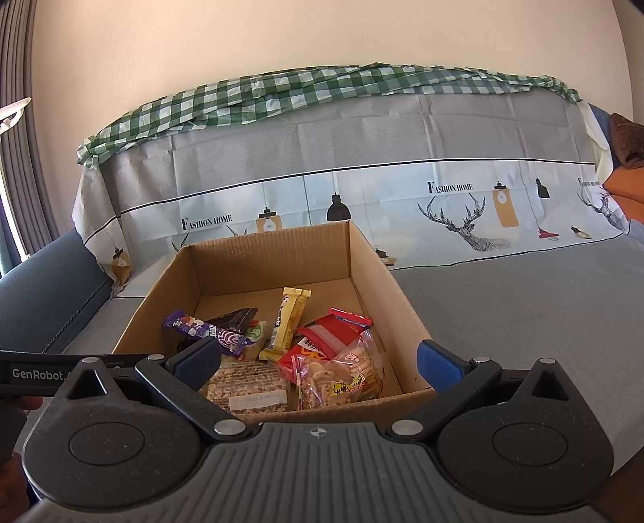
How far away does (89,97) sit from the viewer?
2.208 ft

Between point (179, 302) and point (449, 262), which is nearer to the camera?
point (179, 302)

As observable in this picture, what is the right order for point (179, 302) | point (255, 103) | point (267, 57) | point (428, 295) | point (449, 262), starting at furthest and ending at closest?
point (267, 57), point (255, 103), point (449, 262), point (428, 295), point (179, 302)

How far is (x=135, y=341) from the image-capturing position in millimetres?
272

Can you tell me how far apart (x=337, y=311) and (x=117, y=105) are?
37.41 inches

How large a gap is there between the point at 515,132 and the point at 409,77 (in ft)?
1.169

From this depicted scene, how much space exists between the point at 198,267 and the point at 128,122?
19.63 inches

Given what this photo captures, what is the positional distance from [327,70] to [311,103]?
0.391ft

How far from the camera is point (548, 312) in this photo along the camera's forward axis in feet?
1.230

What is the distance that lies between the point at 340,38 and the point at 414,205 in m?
0.541

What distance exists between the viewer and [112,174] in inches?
24.70

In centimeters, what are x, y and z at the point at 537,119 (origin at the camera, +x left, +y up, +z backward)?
(-68.3, 46.9, -66.7)

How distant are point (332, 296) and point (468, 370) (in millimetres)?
380

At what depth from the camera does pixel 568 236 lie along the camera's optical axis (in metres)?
0.595

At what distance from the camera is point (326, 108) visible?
25.62 inches

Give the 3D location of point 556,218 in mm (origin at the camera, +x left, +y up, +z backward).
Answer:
(-682, 147, -655)

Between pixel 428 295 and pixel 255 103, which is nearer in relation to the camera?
pixel 428 295

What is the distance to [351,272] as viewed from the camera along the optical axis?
0.501 m

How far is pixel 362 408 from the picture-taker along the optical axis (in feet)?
0.559

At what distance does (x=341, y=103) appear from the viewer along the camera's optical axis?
25.60 inches

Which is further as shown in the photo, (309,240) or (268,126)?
(268,126)

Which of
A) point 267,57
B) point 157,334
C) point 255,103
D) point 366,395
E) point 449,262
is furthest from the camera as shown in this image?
point 267,57

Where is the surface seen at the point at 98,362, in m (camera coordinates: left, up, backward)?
(0.074, -0.031, -0.077)
